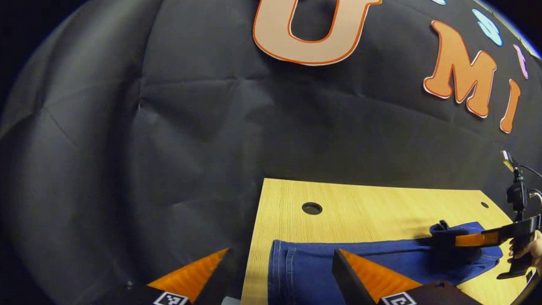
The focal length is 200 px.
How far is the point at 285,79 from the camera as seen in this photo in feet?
1.57

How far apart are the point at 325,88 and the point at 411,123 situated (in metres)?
0.28

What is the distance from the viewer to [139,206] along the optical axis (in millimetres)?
443

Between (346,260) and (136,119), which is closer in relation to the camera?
(346,260)

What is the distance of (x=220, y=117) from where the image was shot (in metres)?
0.50

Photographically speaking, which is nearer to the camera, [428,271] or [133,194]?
[428,271]

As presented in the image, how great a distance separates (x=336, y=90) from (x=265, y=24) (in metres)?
0.28

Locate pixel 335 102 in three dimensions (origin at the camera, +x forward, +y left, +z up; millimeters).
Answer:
(482, -169, 153)

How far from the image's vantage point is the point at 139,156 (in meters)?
0.43

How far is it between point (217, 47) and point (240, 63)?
84 mm

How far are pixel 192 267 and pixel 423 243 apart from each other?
1.535 ft

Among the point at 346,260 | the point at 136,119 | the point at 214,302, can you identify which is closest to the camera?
the point at 214,302

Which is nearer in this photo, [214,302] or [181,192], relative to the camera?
[214,302]

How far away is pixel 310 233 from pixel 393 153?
1.236 feet

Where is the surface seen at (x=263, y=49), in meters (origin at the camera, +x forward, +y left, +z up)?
(0.437, 0.024, 0.303)

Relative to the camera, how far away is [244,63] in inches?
18.11

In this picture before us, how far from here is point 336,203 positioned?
498mm

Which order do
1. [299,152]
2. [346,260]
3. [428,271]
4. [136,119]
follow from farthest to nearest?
[299,152], [136,119], [428,271], [346,260]

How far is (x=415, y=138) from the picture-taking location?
1.570 ft

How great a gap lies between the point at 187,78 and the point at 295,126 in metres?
0.33

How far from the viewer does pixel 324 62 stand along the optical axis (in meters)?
0.42

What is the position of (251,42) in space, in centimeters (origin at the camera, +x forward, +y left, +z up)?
(44.1, 5.7, 33.4)

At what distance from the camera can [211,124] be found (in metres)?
0.50
